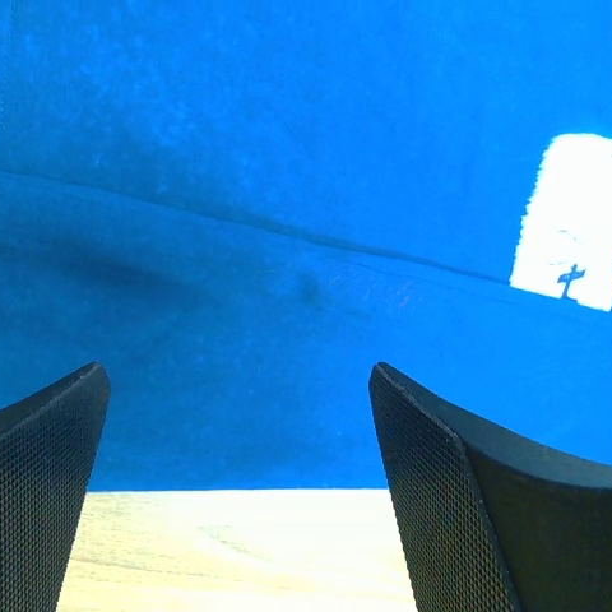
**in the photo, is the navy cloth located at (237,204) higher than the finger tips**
Yes.

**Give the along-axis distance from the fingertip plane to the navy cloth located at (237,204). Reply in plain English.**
Measured along the approach axis, the fingertips are short of the navy cloth by 8.1 cm.

